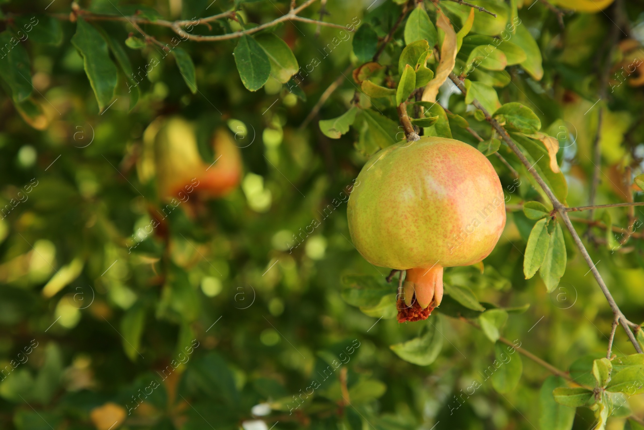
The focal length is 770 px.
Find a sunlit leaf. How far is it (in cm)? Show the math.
Position in the image: (96, 62)
Endpoints: (80, 17), (109, 102)
Apparent size = sqrt((109 - 80)^2 + (102 - 17)^2) = 90 px
Physical size: about 5.2 cm
Distance = focal length * physical size / apparent size = 770 * 5.2 / 90 = 44.5 cm
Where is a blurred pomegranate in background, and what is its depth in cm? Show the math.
Position in the image: (187, 160)
Endpoints: (143, 146), (240, 176)
Apparent size = sqrt((240 - 143)^2 + (176 - 146)^2) = 102 px
Physical size: about 8.6 cm
Distance = focal length * physical size / apparent size = 770 * 8.6 / 102 = 64.9 cm
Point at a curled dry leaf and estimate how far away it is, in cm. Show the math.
Position in the image: (444, 59)
Endpoints: (433, 101), (449, 20)
Apparent size = sqrt((449 - 433)^2 + (101 - 20)^2) = 83 px
Physical size: about 4.2 cm
Distance = focal length * physical size / apparent size = 770 * 4.2 / 83 = 39.0 cm
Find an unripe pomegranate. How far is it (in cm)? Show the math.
Position in the image: (426, 215)
Endpoints: (399, 321), (453, 139)
Apparent size = sqrt((453 - 399)^2 + (321 - 139)^2) = 190 px
Physical size: about 8.6 cm
Distance = focal length * physical size / apparent size = 770 * 8.6 / 190 = 34.9 cm
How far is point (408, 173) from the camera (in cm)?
34.7
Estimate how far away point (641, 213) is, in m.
0.488
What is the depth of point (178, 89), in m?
0.638
